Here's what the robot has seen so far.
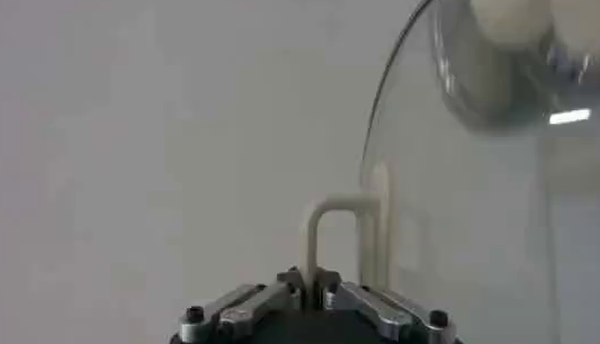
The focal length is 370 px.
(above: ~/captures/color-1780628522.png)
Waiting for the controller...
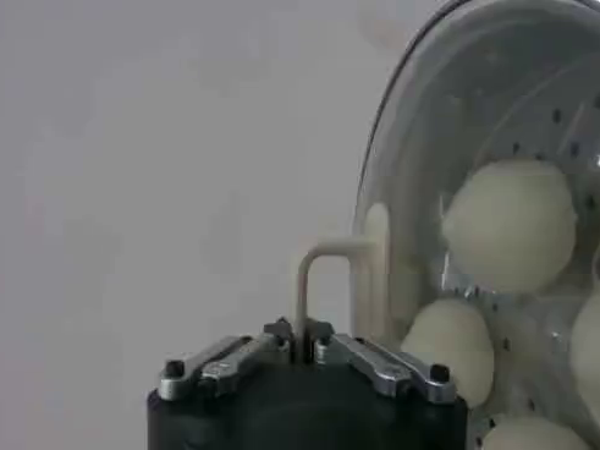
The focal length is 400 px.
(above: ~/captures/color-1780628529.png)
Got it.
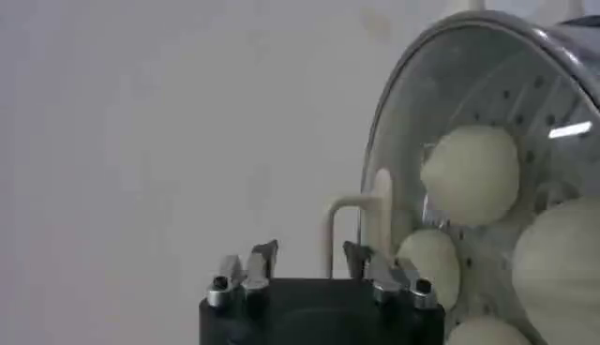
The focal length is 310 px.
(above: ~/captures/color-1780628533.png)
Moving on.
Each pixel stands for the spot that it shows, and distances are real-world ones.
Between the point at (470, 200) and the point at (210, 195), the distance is 430 mm.
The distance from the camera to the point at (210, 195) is 546 mm.
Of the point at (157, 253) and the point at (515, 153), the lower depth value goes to the point at (515, 153).
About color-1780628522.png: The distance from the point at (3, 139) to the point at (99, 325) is 333 mm.
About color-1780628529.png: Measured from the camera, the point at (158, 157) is 512 mm away.
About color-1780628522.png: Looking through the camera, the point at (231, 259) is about 552 mm away.
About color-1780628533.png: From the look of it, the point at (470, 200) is 217 mm from the camera.
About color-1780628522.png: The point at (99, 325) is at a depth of 557 mm.
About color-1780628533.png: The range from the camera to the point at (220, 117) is 534 mm.
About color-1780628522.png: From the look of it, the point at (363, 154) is 552 mm from the camera.
